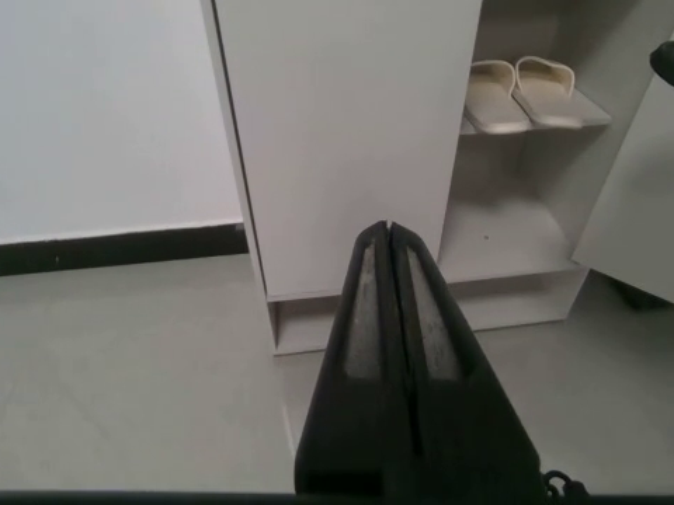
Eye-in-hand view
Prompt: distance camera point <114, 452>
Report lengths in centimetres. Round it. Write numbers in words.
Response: Seventy centimetres.

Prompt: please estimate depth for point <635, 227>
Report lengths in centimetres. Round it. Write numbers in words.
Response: Sixty-six centimetres.

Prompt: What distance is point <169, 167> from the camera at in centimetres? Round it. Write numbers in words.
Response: Eighty-six centimetres.

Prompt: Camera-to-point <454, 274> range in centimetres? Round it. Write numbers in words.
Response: Seventy-five centimetres.

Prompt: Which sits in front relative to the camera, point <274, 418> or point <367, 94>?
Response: Point <367, 94>.

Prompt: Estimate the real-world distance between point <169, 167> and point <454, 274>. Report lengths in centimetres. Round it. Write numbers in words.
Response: Fifty-five centimetres.

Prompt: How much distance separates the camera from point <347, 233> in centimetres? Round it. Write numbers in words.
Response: Sixty-three centimetres.

